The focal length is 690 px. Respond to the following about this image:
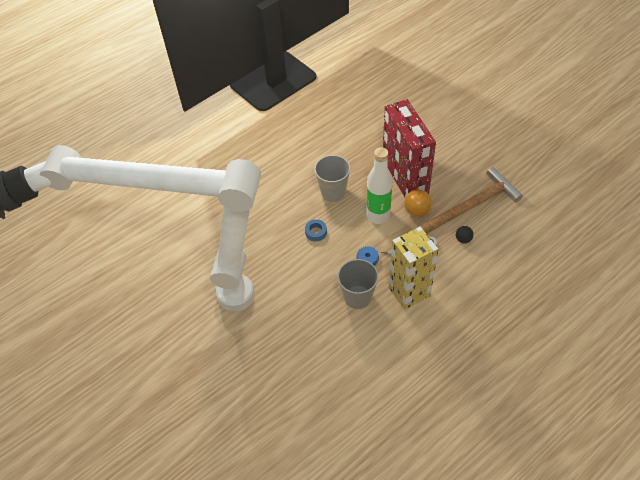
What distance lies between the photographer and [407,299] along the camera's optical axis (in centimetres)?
155.6

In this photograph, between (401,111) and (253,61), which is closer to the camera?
(401,111)

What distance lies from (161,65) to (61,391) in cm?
105.4

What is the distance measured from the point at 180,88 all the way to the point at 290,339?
73.2cm

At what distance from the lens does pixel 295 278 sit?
165.2cm

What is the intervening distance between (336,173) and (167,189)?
56.2cm

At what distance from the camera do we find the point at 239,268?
1.508 meters

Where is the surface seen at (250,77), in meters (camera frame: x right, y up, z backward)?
(-0.205, 0.480, -2.050)

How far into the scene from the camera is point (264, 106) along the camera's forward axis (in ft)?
6.487

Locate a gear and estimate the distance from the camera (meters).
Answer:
[368,254], 1.669 meters

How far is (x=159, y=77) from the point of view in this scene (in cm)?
208.1

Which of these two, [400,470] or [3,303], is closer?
[400,470]

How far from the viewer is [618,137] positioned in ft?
6.124

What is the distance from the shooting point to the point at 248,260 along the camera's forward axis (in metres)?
1.687

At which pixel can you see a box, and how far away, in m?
[412, 267], 1.451 m

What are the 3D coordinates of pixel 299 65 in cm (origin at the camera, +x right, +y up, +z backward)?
(-6.1, 52.1, -207.1)

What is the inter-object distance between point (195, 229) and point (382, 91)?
0.688 metres

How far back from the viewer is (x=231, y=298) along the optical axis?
1.587m
